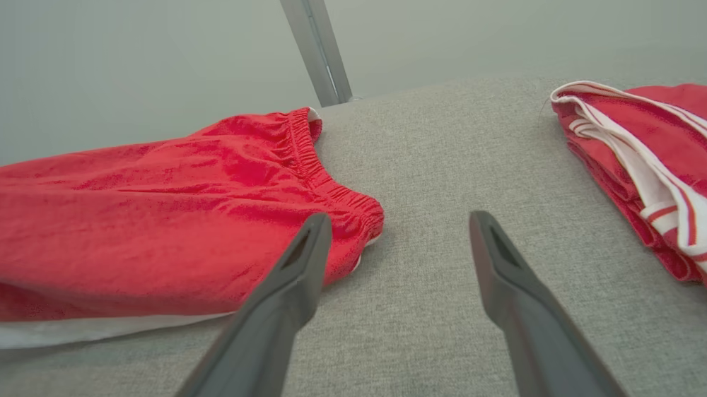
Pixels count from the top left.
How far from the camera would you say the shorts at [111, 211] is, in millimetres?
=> It's 201 millimetres away.
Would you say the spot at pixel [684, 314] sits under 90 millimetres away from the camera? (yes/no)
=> No
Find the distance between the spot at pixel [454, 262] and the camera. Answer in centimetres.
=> 19.0 centimetres from the camera.
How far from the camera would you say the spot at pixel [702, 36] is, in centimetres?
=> Roughly 48.9 centimetres.
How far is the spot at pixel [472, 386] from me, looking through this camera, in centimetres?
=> 14.5 centimetres.
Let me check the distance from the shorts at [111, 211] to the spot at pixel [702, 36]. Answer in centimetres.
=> Straight line: 80.2 centimetres.
